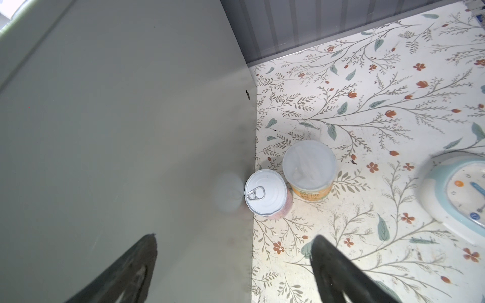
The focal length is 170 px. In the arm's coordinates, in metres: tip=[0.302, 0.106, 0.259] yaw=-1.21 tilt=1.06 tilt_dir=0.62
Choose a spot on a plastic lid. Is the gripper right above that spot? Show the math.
Plastic lid: pixel (309, 159)
Going straight down, the gripper lands at: (292, 251)
Error right in the image ≈ 0.056 m
Error up in the image ≈ 0.111 m
Image right, in the arm's axes = (cos(yaw), sin(yaw)) = (cos(-1.21), sin(-1.21)) = (0.353, -0.936)
Image up, in the arm's axes = (-sin(yaw), cos(yaw)) = (0.936, 0.353)
Move = error right × image right + error up × image up = 0.056 × (0.353, -0.936) + 0.111 × (0.936, 0.353) = (0.124, -0.013) m
New position = tip + move = (0.302, 0.106) + (0.124, -0.013) = (0.426, 0.093) m
Length of the move = √(0.124² + (-0.013)²) = 0.125 m
Lined up (within 0.02 m)? 0.125 ≥ 0.02, so no
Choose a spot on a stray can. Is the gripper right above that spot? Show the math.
Stray can: pixel (268, 198)
Going straight down, the gripper lands at: (292, 251)
Error right in the image ≈ -0.018 m
Error up in the image ≈ 0.072 m
Image right, in the arm's axes = (cos(yaw), sin(yaw)) = (cos(-1.21), sin(-1.21)) = (0.353, -0.936)
Image up, in the arm's axes = (-sin(yaw), cos(yaw)) = (0.936, 0.353)
Move = error right × image right + error up × image up = -0.018 × (0.353, -0.936) + 0.072 × (0.936, 0.353) = (0.061, 0.042) m
New position = tip + move = (0.302, 0.106) + (0.061, 0.042) = (0.363, 0.148) m
Length of the move = √(0.061² + 0.042²) = 0.074 m
Lined up (within 0.02 m)? 0.074 ≥ 0.02, so no
